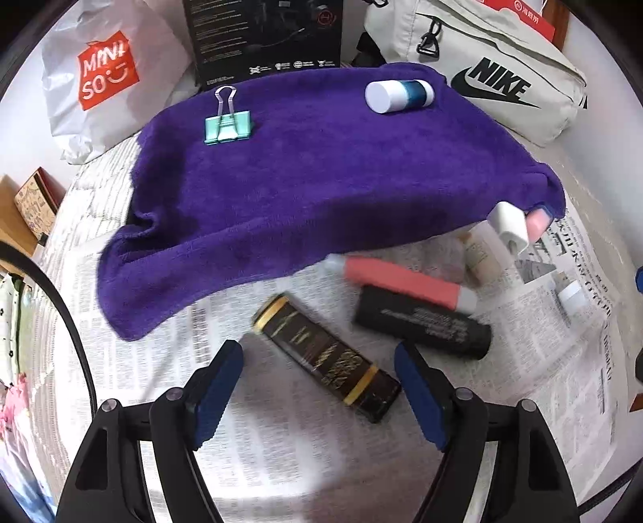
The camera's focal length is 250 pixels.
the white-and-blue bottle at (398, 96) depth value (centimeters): 18.3
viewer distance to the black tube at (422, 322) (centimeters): 11.3
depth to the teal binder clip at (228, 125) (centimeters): 17.8
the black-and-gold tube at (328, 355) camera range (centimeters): 10.7
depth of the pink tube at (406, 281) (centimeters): 12.2
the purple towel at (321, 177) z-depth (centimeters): 16.3
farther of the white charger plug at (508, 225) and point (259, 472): white charger plug at (508, 225)
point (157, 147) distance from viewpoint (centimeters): 15.6
